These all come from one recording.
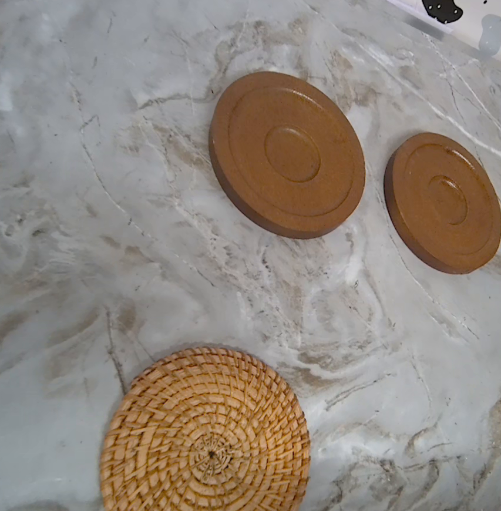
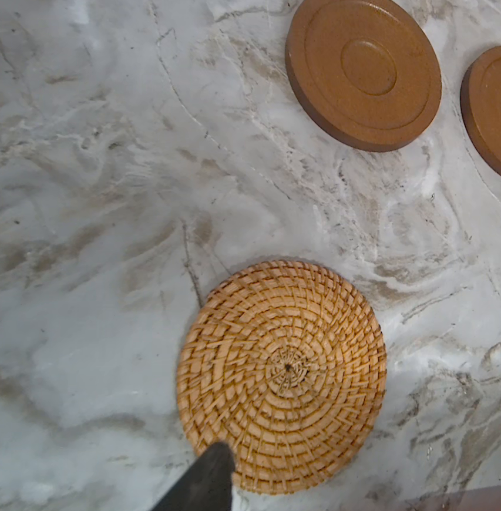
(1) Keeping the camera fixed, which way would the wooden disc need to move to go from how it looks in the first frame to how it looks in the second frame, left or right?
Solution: Right
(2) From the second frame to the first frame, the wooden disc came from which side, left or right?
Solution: Right
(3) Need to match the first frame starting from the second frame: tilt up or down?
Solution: Up
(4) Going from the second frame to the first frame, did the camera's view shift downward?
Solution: No
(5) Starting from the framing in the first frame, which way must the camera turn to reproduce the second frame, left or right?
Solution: Left
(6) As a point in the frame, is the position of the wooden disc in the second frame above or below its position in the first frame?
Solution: Above
